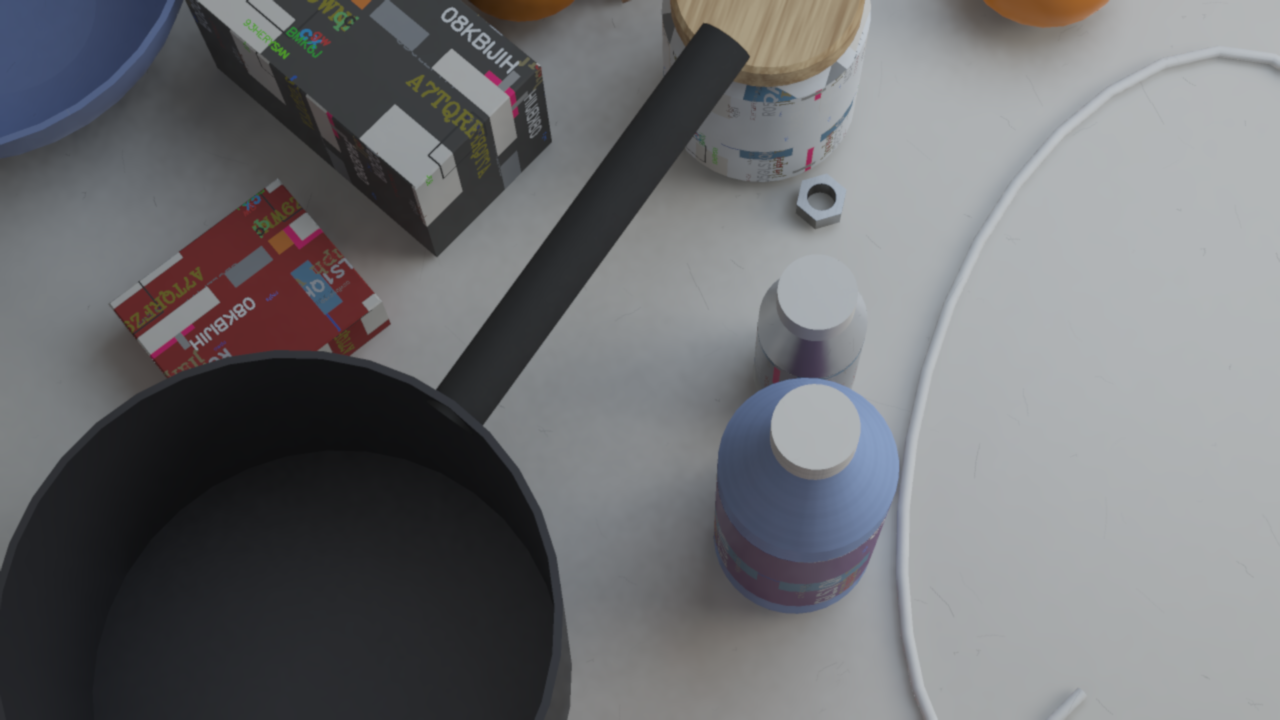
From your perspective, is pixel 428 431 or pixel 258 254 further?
pixel 258 254

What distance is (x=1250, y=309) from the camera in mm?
863

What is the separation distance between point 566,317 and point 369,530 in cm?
12.2

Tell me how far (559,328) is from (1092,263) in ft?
0.746

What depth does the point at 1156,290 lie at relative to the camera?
866mm

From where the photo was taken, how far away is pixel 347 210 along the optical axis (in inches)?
34.88

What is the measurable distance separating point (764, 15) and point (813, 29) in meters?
0.020

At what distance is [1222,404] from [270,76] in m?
0.415

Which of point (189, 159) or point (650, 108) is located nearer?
point (650, 108)

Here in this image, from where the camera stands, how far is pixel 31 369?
34.09 inches

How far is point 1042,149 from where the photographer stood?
0.883 meters

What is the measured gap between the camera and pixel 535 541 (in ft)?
2.542

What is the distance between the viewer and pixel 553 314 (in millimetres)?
743

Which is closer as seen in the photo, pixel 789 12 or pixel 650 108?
pixel 650 108

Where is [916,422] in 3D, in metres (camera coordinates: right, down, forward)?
(0.114, 0.026, 0.845)

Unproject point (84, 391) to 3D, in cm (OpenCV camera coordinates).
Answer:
(-23.3, 1.3, 86.2)

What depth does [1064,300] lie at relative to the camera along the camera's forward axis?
0.866 meters
